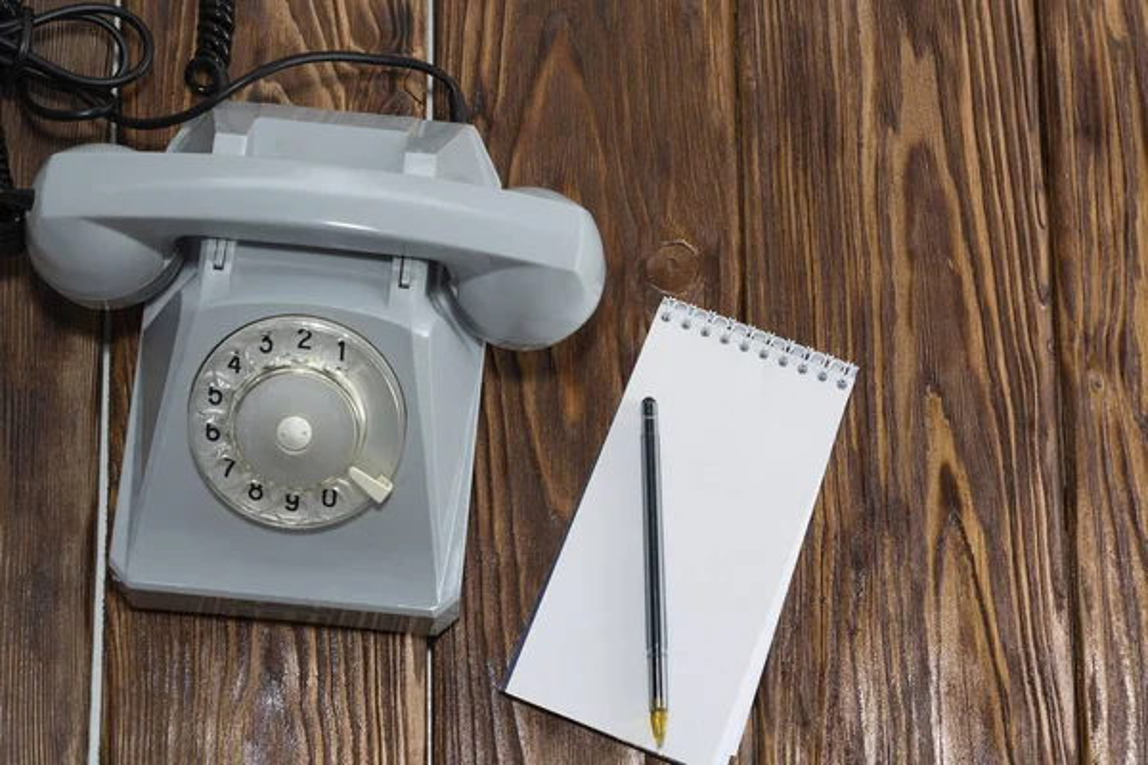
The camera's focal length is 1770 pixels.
Longest visible extent of the metal spiral binding near column 760, row 343 (inches)? Reply in plain English.
I make the metal spiral binding near column 760, row 343 about 3.4 inches.
What's the biggest dimension of the black pen (inches)? Reply in plain English.
My estimate is 5.5 inches.
What's farther from the viewpoint: the rotary dial or the metal spiral binding near column 760, row 343? Reply in plain English.
The metal spiral binding is the more distant one.
The black pen width (inches)? Reply in plain English.
Around 0.3 inches, I'd say.
I need the width of the rotary dial. Report lengths in inches. Reply in plain English.
Somewhere near 3.2 inches.
